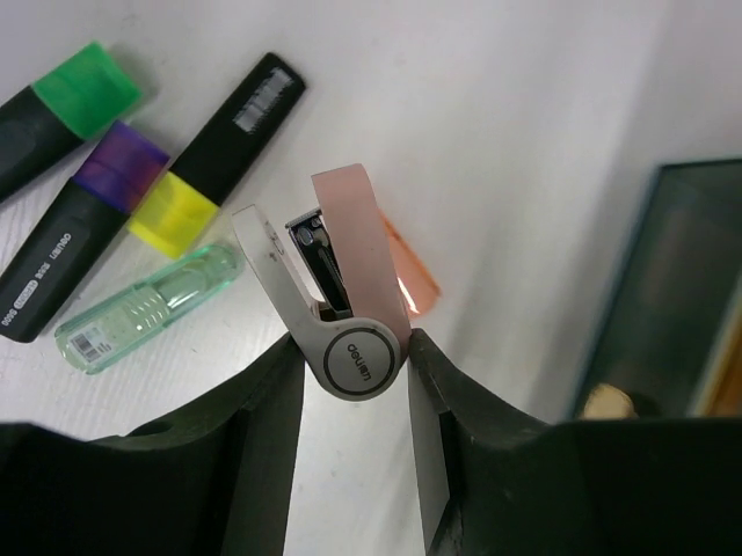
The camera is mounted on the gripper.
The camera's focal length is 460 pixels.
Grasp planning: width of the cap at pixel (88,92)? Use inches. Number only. 1.2
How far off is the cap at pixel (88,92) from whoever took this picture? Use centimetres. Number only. 18.6
